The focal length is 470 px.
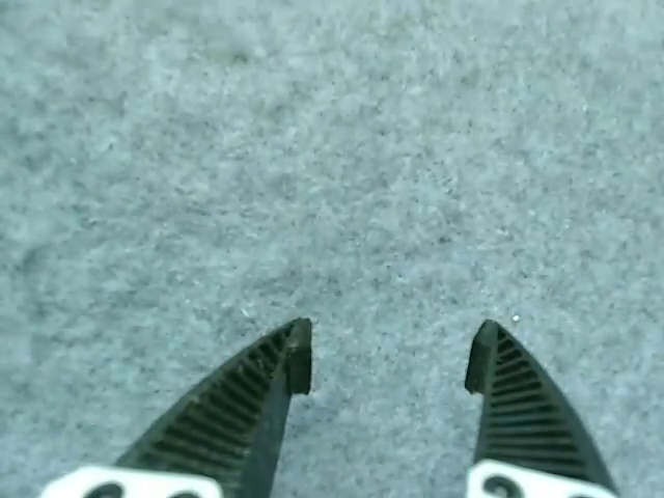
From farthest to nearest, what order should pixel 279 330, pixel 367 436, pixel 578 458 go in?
pixel 367 436 → pixel 279 330 → pixel 578 458

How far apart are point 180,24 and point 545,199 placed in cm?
12.6

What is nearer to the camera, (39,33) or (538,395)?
(538,395)

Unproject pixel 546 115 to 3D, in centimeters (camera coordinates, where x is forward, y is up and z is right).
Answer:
(15.6, 4.4, 6.7)

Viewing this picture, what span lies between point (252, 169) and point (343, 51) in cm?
4.8

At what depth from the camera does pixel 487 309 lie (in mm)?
145

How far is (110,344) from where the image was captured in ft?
0.421

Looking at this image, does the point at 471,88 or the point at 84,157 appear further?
the point at 471,88

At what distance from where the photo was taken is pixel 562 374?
147mm

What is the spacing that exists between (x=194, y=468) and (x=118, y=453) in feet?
0.200

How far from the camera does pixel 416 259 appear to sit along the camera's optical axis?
14.4 cm

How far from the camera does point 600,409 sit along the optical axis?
0.147 meters

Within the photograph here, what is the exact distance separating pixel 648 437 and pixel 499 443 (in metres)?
0.097

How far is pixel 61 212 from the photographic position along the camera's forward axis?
0.130 meters

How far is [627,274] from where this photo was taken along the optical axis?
0.154 metres

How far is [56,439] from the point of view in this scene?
0.124 m

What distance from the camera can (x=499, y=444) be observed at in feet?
0.280

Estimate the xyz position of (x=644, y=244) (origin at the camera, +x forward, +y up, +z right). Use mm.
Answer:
(157, 2, 100)

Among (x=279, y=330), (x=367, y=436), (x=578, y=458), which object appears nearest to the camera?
(x=578, y=458)

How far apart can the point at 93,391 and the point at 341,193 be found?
0.088 metres

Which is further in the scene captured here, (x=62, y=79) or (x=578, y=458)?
(x=62, y=79)

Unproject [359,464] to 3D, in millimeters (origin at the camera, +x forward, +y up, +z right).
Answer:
(135, -62, 4)
